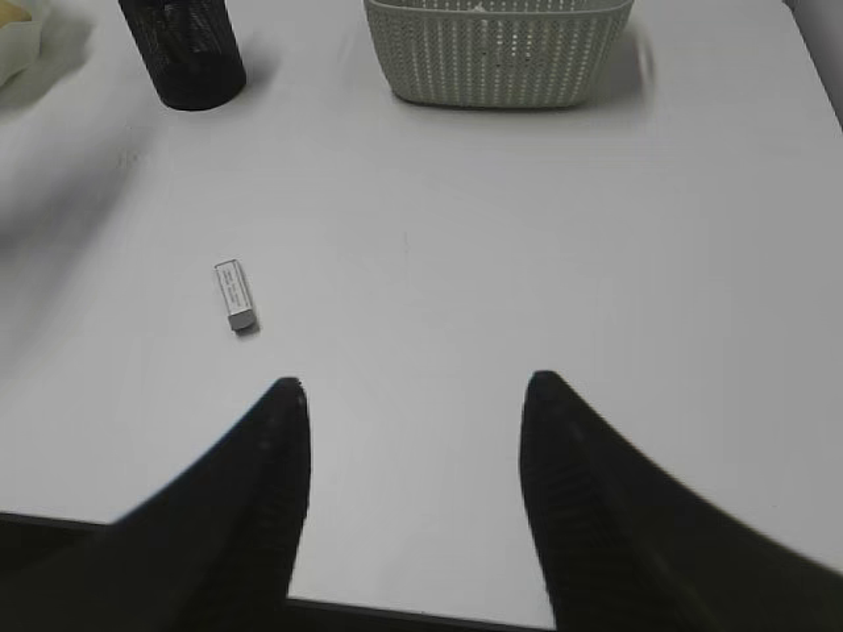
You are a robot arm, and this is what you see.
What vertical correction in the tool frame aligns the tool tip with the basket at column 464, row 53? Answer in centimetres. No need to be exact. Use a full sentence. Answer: Viewed through the wrist-mounted camera, the basket at column 464, row 53 is displaced vertically from the gripper's boresight by 4cm up.
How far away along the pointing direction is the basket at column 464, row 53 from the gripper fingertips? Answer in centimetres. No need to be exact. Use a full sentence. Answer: In the gripper's forward direction, the gap from the tips to the basket at column 464, row 53 measures 39cm.
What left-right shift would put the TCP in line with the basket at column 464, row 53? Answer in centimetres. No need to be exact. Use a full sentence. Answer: The side-to-side move that centers the gripper on the basket at column 464, row 53 is 4cm to the right.
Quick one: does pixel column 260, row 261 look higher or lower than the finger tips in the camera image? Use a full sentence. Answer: Pixel column 260, row 261 is higher in the camera image.
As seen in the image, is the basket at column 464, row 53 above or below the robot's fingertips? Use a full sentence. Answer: In the image, the basket at column 464, row 53 is above the robot's fingertips.
